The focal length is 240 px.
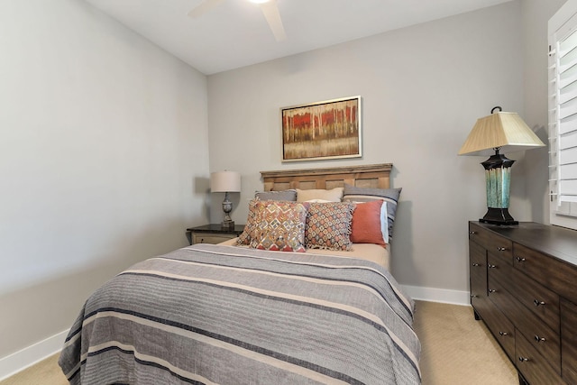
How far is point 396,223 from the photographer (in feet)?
8.57

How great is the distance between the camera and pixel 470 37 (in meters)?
2.34

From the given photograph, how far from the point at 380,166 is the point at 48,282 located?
118 inches

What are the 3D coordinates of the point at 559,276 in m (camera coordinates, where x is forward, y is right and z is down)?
(1.01, 1.11, 0.35)

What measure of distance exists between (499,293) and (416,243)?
37.3 inches

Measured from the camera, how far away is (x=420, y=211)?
2.53m

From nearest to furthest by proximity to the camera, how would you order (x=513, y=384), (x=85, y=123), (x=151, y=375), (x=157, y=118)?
(x=151, y=375) → (x=513, y=384) → (x=85, y=123) → (x=157, y=118)

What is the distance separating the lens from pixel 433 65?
2.46m

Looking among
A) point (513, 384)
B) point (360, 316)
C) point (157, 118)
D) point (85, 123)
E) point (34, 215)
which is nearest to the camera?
point (360, 316)

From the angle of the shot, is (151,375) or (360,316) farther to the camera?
(151,375)

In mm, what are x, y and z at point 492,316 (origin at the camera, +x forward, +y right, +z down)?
(1717, 1432, 872)

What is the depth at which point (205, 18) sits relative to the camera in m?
2.33

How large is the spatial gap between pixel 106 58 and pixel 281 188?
2128 mm

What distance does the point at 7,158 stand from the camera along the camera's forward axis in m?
1.63

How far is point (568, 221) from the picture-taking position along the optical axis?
5.26 ft

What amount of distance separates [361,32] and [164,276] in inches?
114

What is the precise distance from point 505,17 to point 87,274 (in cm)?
435

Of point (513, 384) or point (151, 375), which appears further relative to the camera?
point (513, 384)

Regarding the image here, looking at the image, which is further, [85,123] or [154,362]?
[85,123]

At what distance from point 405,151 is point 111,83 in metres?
2.94

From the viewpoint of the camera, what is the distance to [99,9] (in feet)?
7.23

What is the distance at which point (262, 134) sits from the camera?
3186 millimetres

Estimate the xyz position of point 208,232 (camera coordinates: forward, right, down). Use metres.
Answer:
(2.87, -0.94, 0.47)
